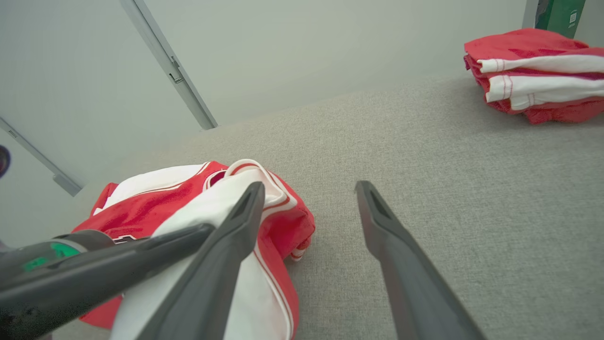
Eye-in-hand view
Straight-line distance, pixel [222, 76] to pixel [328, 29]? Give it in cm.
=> 34.0cm.
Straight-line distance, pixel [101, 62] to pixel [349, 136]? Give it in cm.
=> 86.2cm.
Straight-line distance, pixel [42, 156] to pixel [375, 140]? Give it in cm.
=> 149.3cm.
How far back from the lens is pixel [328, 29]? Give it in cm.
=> 59.2cm.
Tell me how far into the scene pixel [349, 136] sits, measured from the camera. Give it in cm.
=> 29.1cm.
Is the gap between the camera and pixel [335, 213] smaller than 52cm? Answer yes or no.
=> Yes.
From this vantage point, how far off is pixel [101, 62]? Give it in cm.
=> 71.0cm.
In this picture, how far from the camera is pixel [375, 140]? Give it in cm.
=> 26.9cm.
